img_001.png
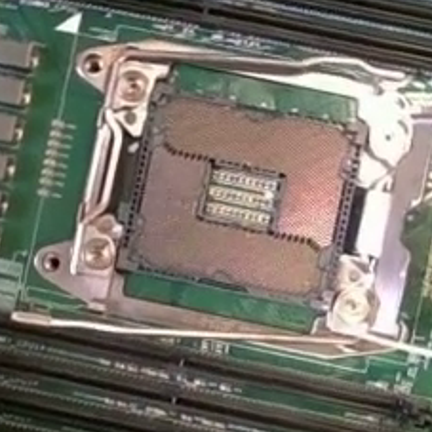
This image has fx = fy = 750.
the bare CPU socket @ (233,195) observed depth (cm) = 20
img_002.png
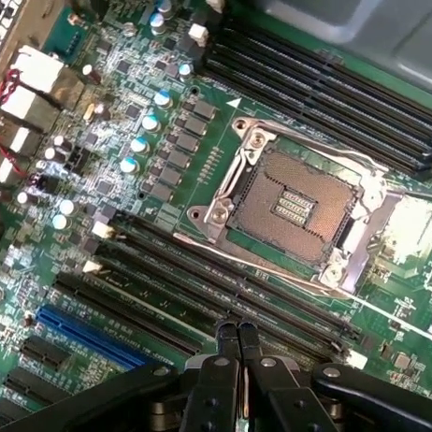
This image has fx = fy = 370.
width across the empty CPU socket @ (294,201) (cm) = 6
